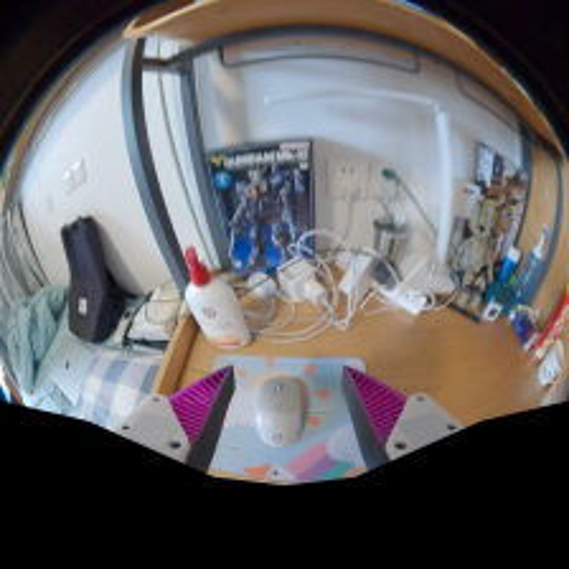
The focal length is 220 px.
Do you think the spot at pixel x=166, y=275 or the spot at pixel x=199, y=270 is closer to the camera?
The closer one is the spot at pixel x=199, y=270.
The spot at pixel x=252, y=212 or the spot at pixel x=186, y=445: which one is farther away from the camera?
It would be the spot at pixel x=252, y=212.
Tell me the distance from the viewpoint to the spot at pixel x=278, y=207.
About 39.8 cm from the camera.
